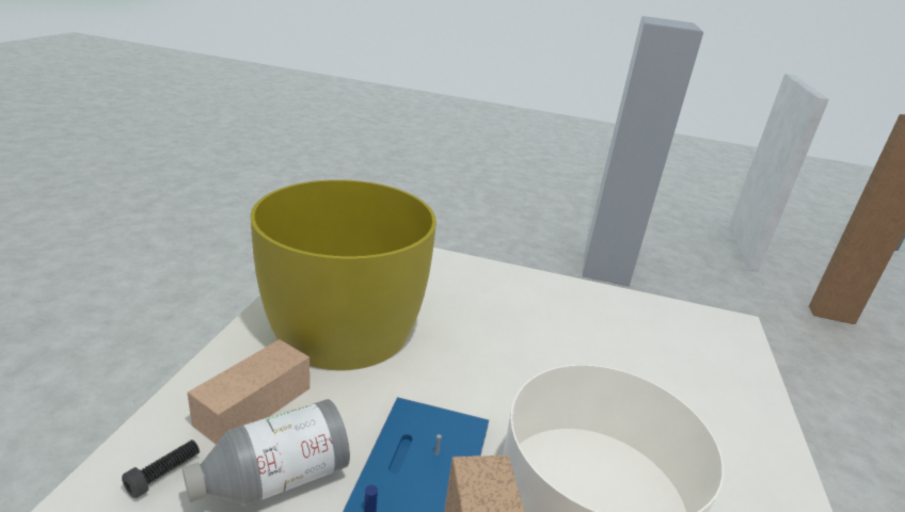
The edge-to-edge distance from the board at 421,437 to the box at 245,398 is 99 millimeters.
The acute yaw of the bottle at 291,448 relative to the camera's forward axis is 55 degrees.
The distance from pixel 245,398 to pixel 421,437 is 179 millimeters.
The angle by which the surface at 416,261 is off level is 89 degrees.
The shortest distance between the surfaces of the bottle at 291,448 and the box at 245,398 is 25 millimeters.
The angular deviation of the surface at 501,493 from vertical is 90 degrees.
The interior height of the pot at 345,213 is 159 millimeters.
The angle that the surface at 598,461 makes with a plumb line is 90 degrees.
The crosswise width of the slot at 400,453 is 12 millimeters.
